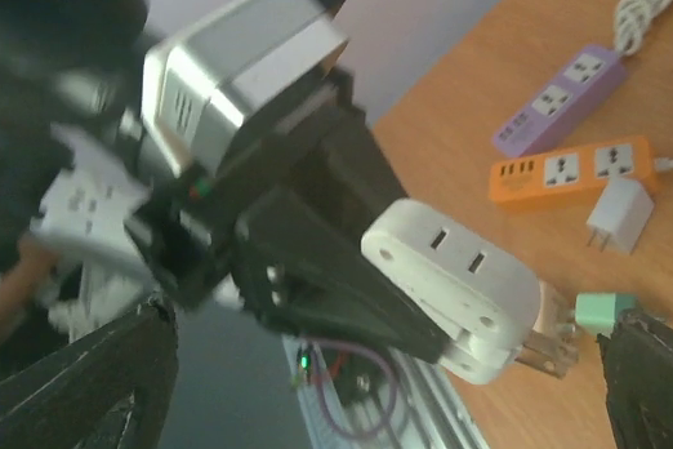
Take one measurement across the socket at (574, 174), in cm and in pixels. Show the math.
True size ~ 15.8 cm
Opposite edges: (489, 188), (652, 163)
Size in the image = sqrt((652 - 489)**2 + (188 - 163)**2) = 165 px
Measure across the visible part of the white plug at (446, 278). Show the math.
True size ~ 5.8 cm
Opposite edges: (382, 214), (520, 351)
Size in the image = sqrt((520 - 382)**2 + (351 - 214)**2) = 194 px
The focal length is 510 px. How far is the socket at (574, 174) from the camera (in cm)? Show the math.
Distance = focal length * true size / size in the image = 510 * 15.8 / 165 = 48.8 cm
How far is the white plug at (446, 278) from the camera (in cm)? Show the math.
Distance = focal length * true size / size in the image = 510 * 5.8 / 194 = 15.2 cm
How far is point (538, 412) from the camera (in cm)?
41.9
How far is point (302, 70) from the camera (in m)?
0.129
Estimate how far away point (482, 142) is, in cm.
62.5
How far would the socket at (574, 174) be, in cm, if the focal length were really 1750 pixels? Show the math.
Distance = focal length * true size / size in the image = 1750 * 15.8 / 165 = 167.6 cm
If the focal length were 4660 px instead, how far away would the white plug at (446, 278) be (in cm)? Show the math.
Distance = focal length * true size / size in the image = 4660 * 5.8 / 194 = 139.3 cm
